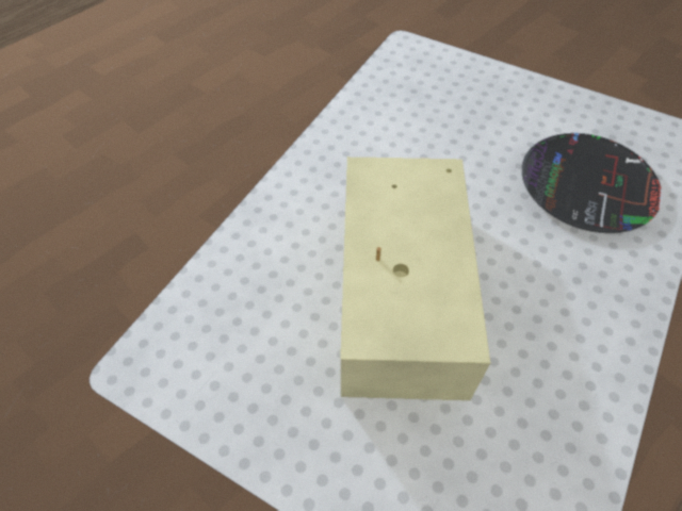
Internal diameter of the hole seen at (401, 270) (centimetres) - 1.4 centimeters
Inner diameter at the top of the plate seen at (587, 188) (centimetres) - 14.3 centimeters
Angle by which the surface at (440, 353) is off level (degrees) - 0°
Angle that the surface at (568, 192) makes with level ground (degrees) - 0°
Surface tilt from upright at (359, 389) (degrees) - 0°
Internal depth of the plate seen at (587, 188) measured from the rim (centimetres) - 0.9 centimeters
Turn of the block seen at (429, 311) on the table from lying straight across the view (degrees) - 88°
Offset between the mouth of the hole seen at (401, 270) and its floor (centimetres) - 1.2 centimeters
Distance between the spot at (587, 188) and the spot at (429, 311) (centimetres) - 29.3 centimeters
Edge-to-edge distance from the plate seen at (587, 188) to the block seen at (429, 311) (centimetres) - 8.7 centimeters
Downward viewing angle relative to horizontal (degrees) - 55°
